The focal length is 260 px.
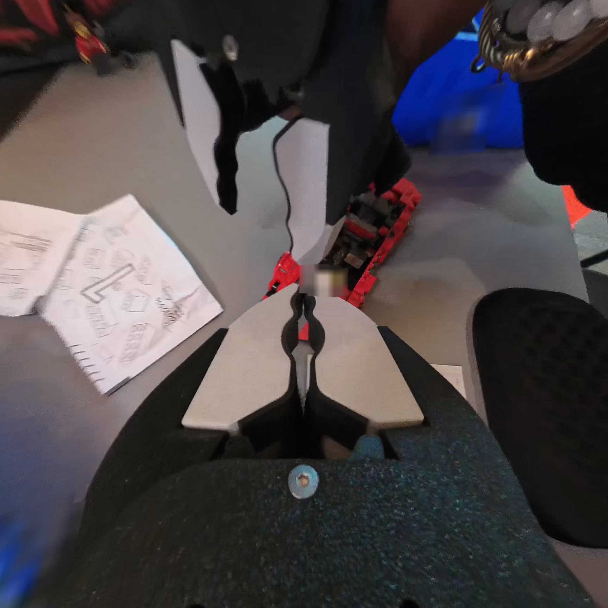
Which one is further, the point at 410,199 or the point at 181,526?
the point at 410,199

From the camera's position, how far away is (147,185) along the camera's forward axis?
0.753 ft

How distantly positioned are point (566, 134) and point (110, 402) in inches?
14.49

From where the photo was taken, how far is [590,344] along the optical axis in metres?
0.210

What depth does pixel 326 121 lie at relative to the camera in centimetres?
8.5

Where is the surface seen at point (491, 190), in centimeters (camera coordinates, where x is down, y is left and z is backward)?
(-12.7, -21.0, -28.6)

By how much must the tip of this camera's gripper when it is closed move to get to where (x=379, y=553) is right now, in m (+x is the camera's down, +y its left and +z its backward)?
(0.049, -0.012, 0.103)

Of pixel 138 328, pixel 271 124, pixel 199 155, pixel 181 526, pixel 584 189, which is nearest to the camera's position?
pixel 181 526

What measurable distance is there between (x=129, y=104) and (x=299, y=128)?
0.278 metres

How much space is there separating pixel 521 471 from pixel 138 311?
0.959ft

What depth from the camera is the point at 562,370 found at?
0.651ft

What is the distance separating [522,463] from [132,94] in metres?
0.471

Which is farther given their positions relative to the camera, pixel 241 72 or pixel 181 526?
pixel 241 72

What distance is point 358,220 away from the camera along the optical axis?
221 millimetres

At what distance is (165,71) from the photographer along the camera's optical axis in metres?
0.116

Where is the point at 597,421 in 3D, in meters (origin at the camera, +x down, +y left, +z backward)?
(0.087, -0.216, -0.188)

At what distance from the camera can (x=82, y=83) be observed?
0.852 ft

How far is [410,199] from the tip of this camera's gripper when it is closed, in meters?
0.145

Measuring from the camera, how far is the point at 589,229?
1.278 meters

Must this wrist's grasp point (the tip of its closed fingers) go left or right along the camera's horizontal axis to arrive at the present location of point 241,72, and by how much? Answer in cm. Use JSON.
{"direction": "left", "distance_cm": 2.2}

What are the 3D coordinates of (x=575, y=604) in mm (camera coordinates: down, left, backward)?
(46, -41, -39)

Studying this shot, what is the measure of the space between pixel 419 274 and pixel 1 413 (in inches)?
12.60

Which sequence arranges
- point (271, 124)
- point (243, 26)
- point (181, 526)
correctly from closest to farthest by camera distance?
point (181, 526), point (243, 26), point (271, 124)

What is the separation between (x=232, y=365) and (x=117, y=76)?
0.365 m

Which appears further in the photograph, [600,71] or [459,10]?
[600,71]

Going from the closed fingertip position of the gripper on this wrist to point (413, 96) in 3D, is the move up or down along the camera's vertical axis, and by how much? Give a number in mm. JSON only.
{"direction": "up", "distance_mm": 179}

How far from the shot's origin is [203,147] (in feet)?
0.448
